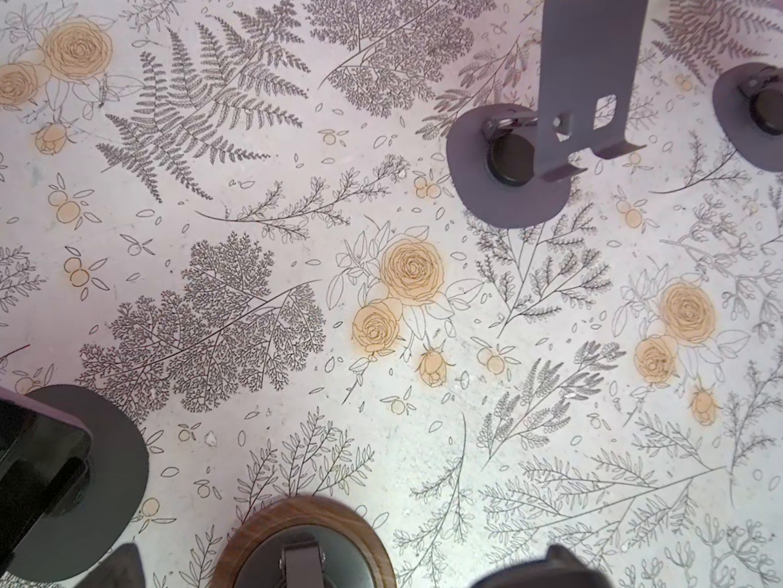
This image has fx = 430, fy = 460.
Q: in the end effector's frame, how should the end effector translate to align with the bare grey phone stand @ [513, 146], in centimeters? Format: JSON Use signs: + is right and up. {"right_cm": 11.4, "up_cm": 5.6}
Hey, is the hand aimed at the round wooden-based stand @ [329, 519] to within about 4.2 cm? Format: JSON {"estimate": false}
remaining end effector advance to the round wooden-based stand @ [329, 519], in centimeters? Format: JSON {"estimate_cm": 9.3}
